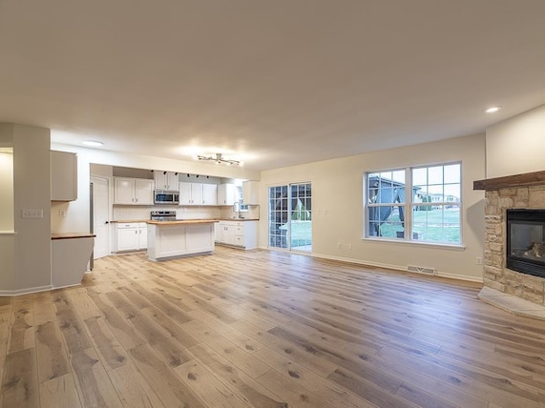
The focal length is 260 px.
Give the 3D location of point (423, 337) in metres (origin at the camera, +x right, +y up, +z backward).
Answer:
(1.40, -1.24, -2.37)

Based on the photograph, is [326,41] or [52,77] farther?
[52,77]

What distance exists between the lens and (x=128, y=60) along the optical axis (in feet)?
6.81

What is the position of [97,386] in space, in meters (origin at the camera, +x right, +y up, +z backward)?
(-1.17, -1.23, -1.74)

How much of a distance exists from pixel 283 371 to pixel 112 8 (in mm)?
2621

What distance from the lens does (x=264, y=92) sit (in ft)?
8.68

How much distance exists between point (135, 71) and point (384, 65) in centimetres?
212

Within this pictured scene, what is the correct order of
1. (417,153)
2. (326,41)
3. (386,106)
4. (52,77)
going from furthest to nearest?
1. (417,153)
2. (386,106)
3. (52,77)
4. (326,41)

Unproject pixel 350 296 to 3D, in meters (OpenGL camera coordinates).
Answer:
(1.06, -1.25, -3.45)

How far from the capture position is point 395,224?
17.1 ft

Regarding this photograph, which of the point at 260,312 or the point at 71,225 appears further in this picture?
the point at 71,225

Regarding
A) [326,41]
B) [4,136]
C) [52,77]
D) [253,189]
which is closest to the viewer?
[326,41]

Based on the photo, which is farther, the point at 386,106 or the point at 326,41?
the point at 386,106

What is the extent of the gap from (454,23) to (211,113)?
2495 mm

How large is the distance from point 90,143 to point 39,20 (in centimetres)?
355

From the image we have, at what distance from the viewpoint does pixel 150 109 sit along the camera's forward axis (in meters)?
3.08

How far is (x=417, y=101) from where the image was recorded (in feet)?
9.39

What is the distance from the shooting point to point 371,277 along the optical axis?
4407 millimetres

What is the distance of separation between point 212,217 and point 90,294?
19.2 ft

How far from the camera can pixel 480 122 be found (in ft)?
11.7

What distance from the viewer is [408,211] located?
497 centimetres

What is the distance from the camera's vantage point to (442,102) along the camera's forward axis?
289cm

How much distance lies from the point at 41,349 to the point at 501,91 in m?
4.97
